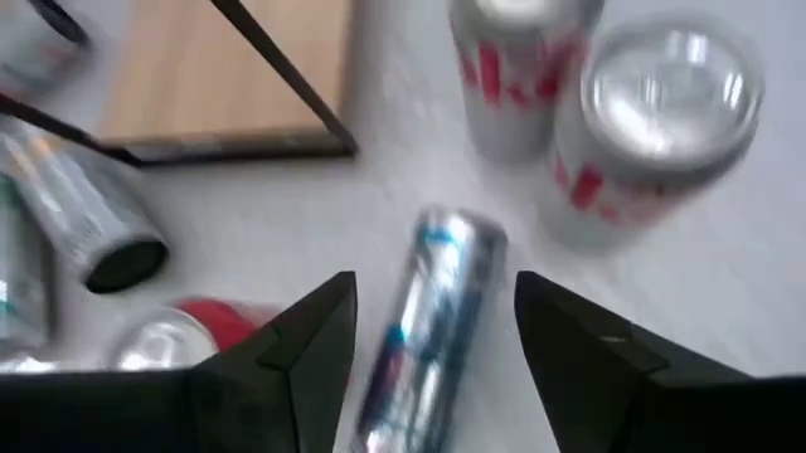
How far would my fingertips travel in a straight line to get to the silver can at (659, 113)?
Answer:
approx. 9.8 cm
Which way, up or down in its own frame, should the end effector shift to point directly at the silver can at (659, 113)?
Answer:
up
